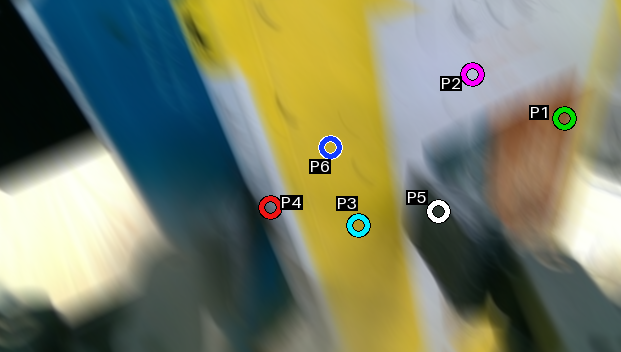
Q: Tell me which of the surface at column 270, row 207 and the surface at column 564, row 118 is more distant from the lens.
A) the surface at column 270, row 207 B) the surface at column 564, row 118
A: B)
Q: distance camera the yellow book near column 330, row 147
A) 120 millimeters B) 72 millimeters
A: B)
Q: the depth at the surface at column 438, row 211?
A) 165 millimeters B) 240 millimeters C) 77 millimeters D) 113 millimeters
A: C)
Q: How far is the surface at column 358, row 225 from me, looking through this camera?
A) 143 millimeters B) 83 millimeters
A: B)
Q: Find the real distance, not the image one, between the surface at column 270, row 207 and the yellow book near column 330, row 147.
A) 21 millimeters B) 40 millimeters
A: A)
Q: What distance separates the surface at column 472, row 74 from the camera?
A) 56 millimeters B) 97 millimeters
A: B)
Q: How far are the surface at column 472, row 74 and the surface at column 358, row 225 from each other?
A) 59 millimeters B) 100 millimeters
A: A)
